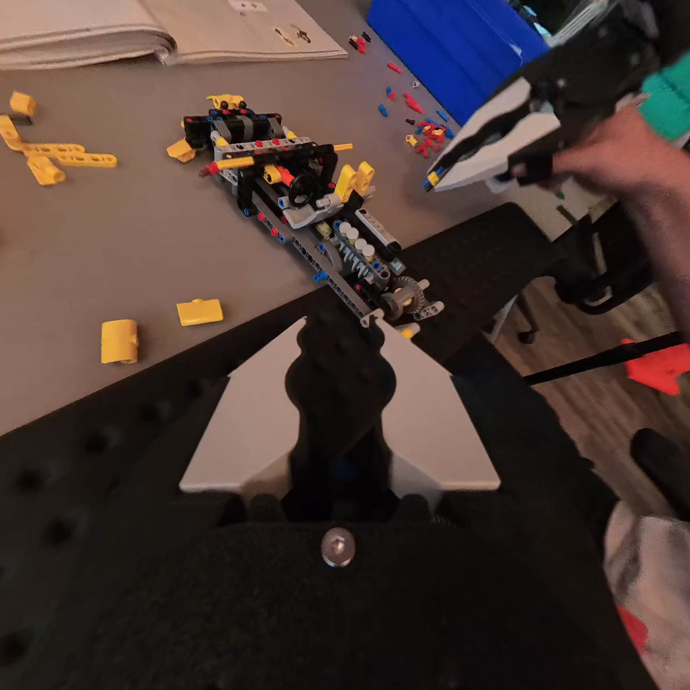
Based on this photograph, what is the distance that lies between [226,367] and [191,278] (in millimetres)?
76

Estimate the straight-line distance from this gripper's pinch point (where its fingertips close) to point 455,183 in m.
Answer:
0.21

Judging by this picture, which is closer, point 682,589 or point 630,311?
point 682,589

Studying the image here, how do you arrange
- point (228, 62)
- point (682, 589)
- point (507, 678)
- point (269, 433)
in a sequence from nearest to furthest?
point (507, 678)
point (269, 433)
point (682, 589)
point (228, 62)

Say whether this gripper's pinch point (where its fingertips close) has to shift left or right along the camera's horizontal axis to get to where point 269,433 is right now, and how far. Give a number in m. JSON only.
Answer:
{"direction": "left", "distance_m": 0.020}

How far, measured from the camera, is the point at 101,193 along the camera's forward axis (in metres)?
0.19

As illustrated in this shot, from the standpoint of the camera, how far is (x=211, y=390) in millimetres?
88

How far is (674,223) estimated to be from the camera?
27.0 centimetres

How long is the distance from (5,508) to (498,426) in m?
0.17

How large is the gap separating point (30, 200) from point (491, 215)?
1.368 feet

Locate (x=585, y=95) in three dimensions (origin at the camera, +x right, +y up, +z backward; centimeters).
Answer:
(18.5, 19.1, -22.2)

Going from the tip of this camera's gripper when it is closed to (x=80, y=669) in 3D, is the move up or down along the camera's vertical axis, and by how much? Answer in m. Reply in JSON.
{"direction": "down", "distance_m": 0.057}

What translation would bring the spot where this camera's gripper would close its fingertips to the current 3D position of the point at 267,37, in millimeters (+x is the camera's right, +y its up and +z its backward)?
(-92, 351, -191)

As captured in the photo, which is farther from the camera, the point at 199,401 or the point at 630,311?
the point at 630,311

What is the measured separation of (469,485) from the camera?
0.06 meters

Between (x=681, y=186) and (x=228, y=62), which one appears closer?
(x=681, y=186)

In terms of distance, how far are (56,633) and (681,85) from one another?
5.030ft

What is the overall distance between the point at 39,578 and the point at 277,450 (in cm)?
11.5

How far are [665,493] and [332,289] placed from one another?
469mm

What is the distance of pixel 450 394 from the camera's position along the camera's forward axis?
0.285 ft

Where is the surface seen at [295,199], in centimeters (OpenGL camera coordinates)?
(-3.5, 10.1, -20.2)

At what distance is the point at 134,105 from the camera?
0.23 metres

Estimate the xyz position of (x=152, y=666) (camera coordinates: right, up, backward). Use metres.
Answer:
(-0.025, -0.042, -0.038)

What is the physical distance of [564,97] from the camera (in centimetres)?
23.1

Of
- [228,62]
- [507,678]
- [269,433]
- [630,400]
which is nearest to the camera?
[507,678]

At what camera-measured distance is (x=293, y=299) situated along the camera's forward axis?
21.9 cm

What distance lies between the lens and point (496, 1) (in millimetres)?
510
